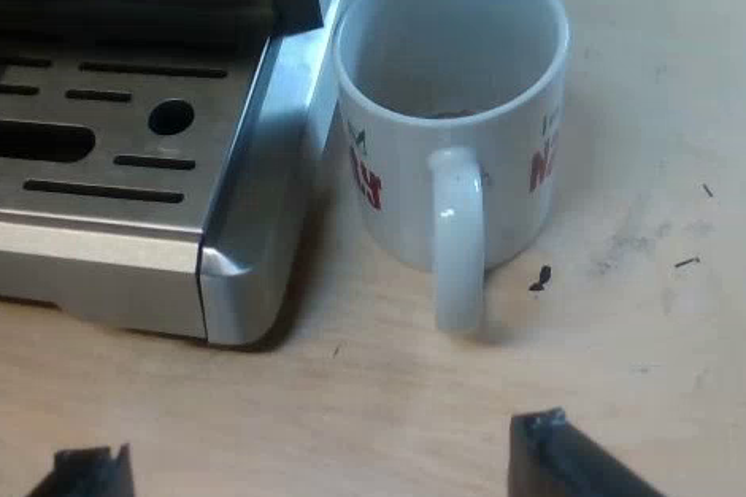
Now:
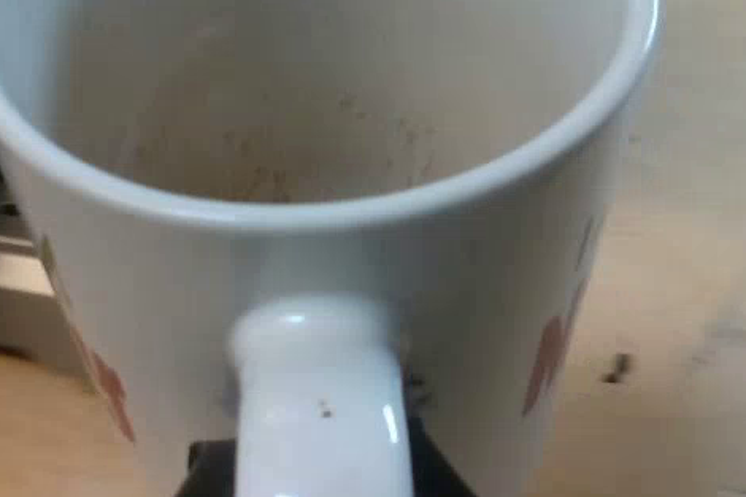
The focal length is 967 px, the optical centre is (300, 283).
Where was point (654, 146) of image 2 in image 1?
[570, 82]
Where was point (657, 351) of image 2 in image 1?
[574, 261]
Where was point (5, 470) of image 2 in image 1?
[49, 399]
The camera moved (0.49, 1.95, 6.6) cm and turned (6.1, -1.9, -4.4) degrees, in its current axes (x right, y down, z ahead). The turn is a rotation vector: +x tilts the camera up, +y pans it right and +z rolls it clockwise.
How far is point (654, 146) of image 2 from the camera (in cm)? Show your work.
In image 1: (570, 82)
Lens distortion: small
Corrected for the turn = (570, 82) rotated by (-6.1, 1.9, 4.4) degrees = (611, 208)
Parallax in y = 208 - 146 = 62 px
Pixels from centre = 208 - 283 = -75 px
Depth = (focal length * move down - pixels from centre * move ahead) / parallax = (967 * 1.95 - (-75) * 6.6) / 62 = (1885.65 - (-495)) / 62 = 2380.65 / 62 = 38.4 cm
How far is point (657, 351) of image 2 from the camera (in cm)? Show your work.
In image 1: (574, 261)
Lens distortion: small
Corrected for the turn = (574, 261) rotated by (-6.1, 1.9, 4.4) degrees = (607, 387)
Parallax in x = 607 - 657 = -50 px
Pixels from centre = 607 - 300 = 307 px
Depth = (focal length * move right - pixels from centre * move ahead) / parallax = (967 * 0.49 - 307 * 6.6) / (-50) = (473.83 - 2026.2) / (-50) = -1552.37 / (-50) = 31.0 cm
